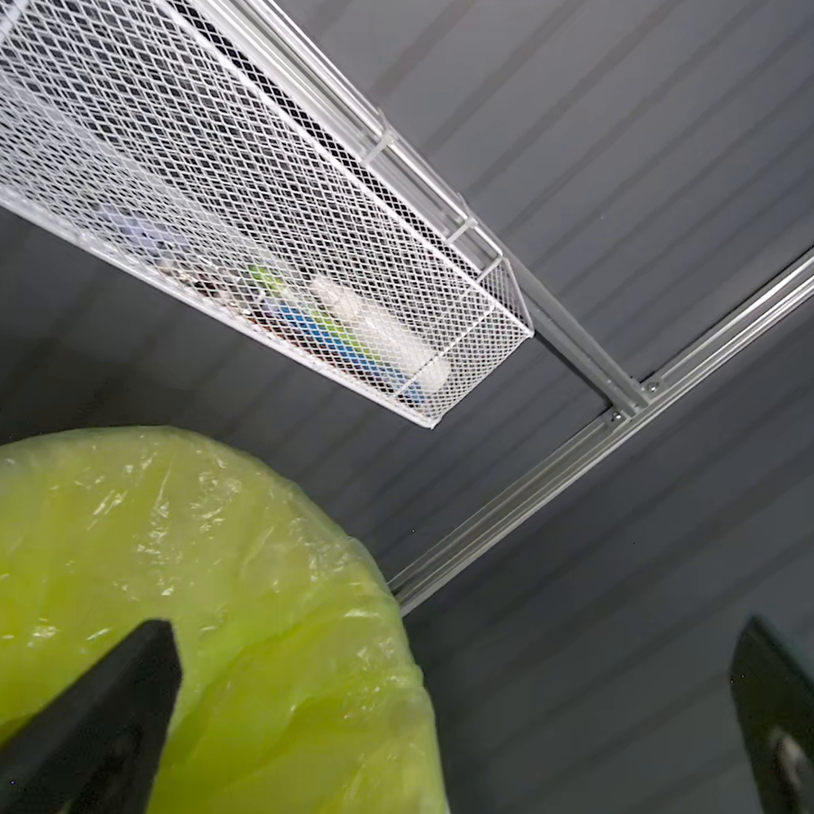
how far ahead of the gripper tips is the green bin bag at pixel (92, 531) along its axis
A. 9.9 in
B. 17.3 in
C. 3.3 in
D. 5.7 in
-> D
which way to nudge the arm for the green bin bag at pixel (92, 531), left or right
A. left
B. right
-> A
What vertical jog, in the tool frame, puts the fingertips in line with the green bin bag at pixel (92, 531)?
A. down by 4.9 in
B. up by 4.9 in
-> A
